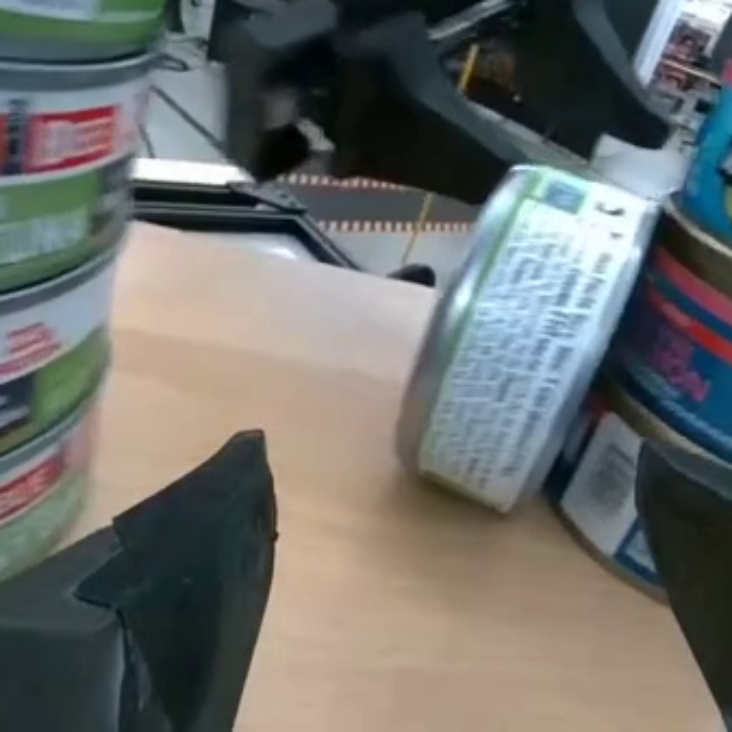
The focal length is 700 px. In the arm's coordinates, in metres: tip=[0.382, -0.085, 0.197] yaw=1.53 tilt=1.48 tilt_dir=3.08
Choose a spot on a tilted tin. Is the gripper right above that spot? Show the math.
Tilted tin: pixel (522, 342)
Spot straight below the gripper: (376, 695)
Gap right in the image ≈ 0.013 m
Gap up in the image ≈ 0.042 m
Image right, in the arm's axes = (cos(yaw), sin(yaw)) = (cos(1.53), sin(1.53)) = (0.041, 0.999)
Image up, in the arm's axes = (-sin(yaw), cos(yaw)) = (-0.999, 0.041)
Move = gap right × image right + gap up × image up = 0.013 × (0.041, 0.999) + 0.042 × (-0.999, 0.041) = (-0.041, 0.015) m
Target = tip + move = (0.382, -0.085) + (-0.041, 0.015) = (0.341, -0.070) m
Distance to move = √((-0.041)² + 0.015²) = 0.044 m
Lined up (within 0.02 m)? 0.044 ≥ 0.02, so no
